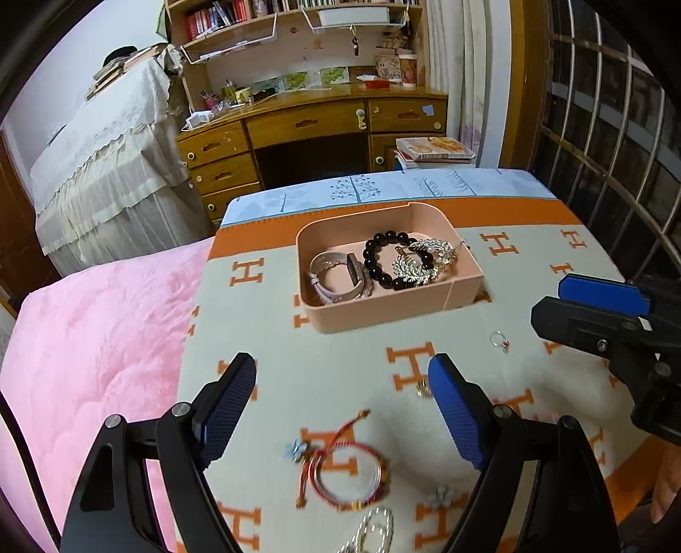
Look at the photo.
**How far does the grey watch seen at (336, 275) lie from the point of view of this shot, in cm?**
30.7 cm.

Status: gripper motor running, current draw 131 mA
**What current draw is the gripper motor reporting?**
131 mA

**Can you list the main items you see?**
Jewellery, a tray, a watch, a desk, books, gripper fingers

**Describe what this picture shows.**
Gripper fingers reach over a cloth-covered table with scattered jewellery and a tray of accessories, in a room with a wooden desk behind.

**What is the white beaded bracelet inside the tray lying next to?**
The beaded bracelet in the tray is black, not white, and it lies between a watch and a silvery leaf-shaped piece.

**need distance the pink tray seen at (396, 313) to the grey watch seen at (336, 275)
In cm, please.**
9.1 cm.

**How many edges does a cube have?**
12 edges

